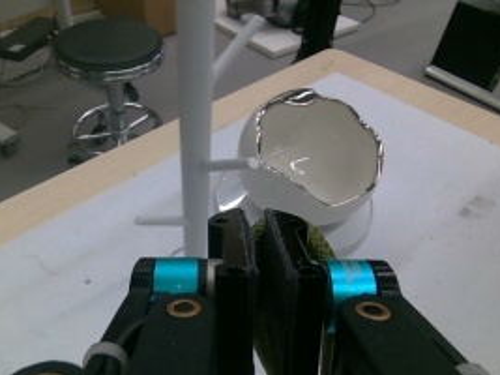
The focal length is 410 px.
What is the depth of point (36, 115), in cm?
165.6
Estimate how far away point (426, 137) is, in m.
0.545
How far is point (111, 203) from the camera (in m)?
0.437
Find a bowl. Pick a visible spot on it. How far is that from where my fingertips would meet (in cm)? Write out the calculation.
Where the fingertips would meet: at (252, 247), depth ≈ 11.2 cm
Bowl: at (315, 147), depth ≈ 42.2 cm
Forward = object depth − fingertip depth = 42.2 − 11.2 = 31.0 cm
Right of the fingertips ≈ 9.5 cm
Down from the fingertips ≈ -8.6 cm
Straight-line distance = √(forward² + right² + down²) = √(31.0² + 9.5² + (-8.6)²) = 33.5 cm
